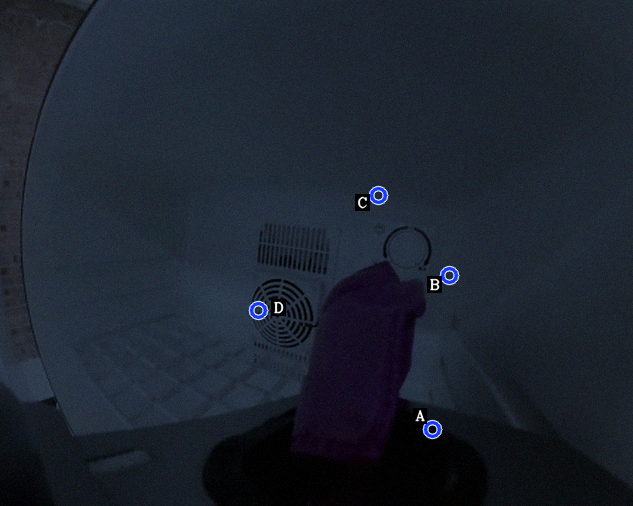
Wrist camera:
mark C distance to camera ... 18.6 cm
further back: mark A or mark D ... Mark D
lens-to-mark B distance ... 16.4 cm
